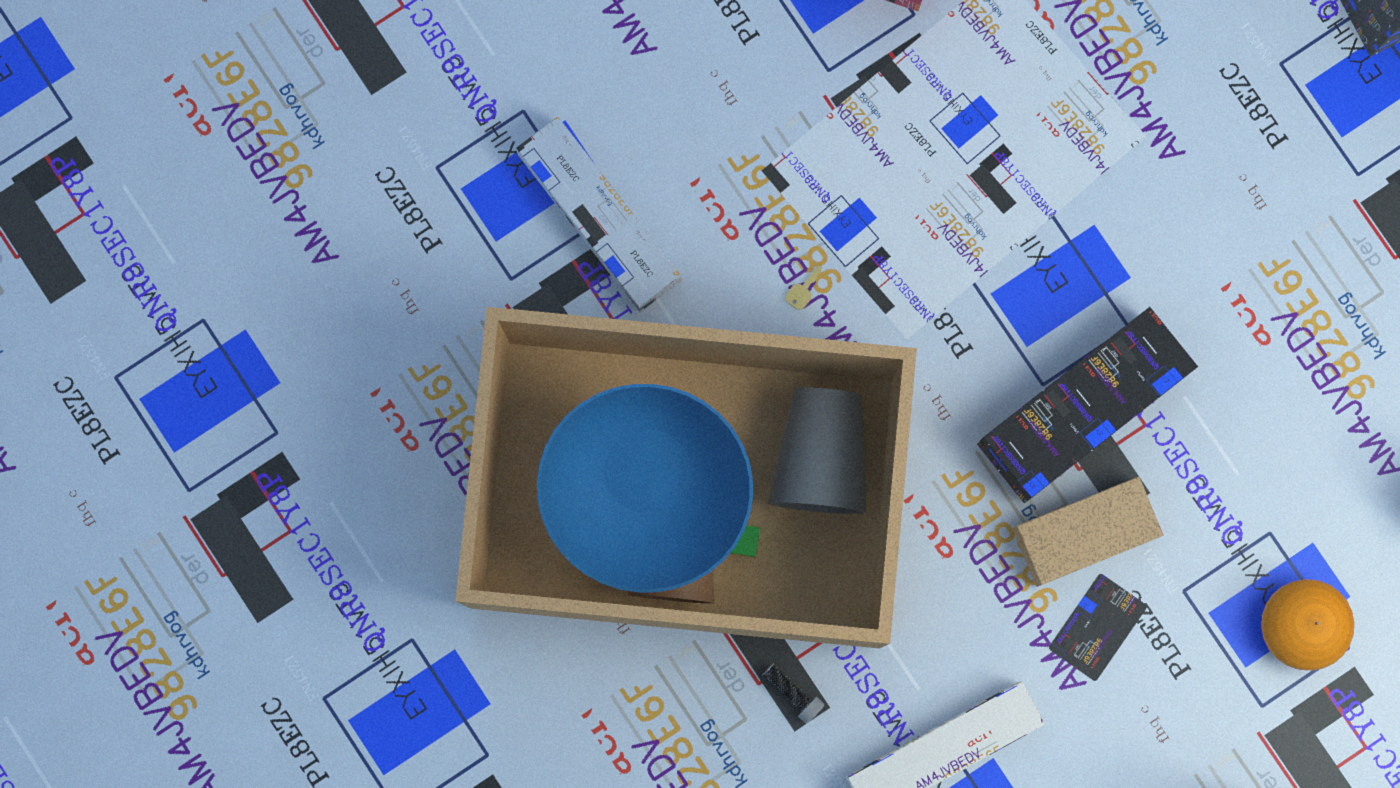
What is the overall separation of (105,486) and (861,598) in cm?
71.0

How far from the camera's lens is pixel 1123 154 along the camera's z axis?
2883 millimetres

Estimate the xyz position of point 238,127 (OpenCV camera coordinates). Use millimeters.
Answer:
(-435, -251, 2889)

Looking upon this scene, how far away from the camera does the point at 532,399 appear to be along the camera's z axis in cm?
285.8

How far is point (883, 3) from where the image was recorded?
290.0 centimetres

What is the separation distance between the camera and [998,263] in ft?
9.43

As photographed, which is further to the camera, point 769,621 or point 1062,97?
point 1062,97

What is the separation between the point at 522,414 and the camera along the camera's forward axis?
2856mm

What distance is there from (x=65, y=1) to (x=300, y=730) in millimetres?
724

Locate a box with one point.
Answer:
(954, 743)

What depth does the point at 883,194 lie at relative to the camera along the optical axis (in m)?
2.88

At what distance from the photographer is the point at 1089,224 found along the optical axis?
2.88 meters

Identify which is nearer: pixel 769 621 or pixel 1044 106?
pixel 769 621

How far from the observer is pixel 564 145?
2848mm

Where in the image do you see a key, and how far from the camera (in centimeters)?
(802, 291), 286.7 centimeters

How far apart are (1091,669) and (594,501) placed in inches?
19.17

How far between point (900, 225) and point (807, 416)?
0.22m

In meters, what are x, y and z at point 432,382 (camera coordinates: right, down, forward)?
(-0.250, -0.011, 2.863)
